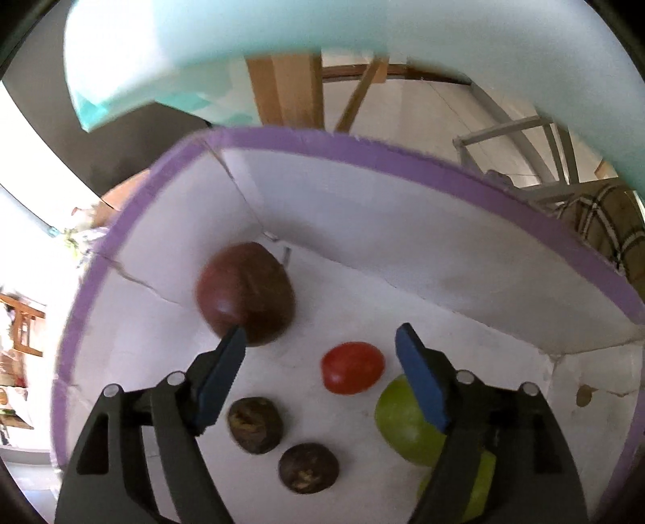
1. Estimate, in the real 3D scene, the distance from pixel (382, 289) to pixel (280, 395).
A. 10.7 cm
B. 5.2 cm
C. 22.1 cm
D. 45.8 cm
A
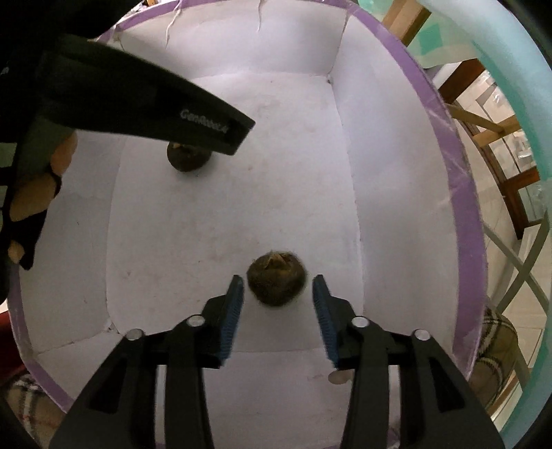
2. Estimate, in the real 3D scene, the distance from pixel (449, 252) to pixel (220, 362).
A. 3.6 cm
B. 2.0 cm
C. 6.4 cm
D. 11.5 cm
D
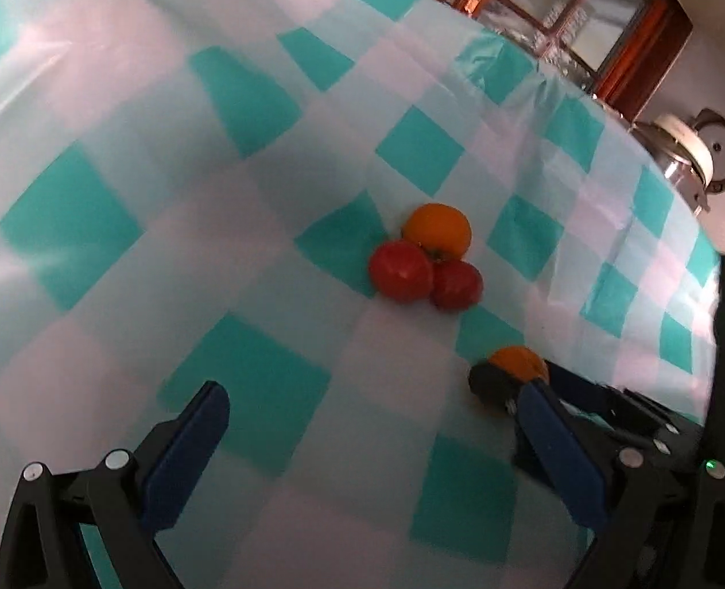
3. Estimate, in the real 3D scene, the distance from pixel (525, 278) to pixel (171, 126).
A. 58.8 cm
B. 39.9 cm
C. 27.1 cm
C
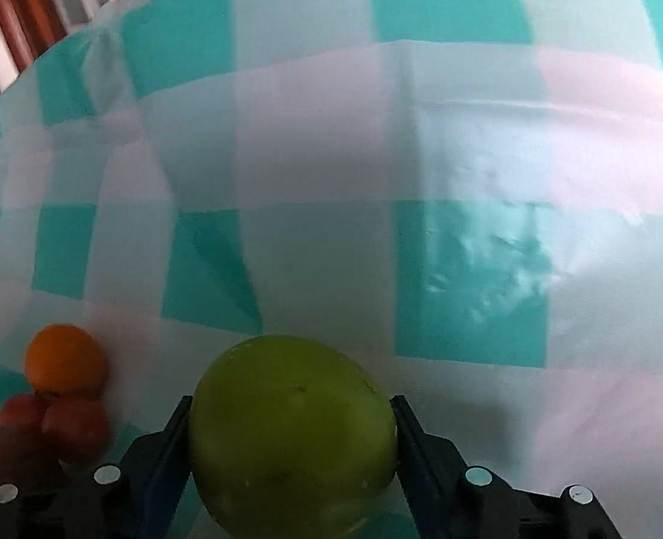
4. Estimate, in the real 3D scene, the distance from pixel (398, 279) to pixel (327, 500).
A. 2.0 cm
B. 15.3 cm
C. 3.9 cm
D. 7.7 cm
D
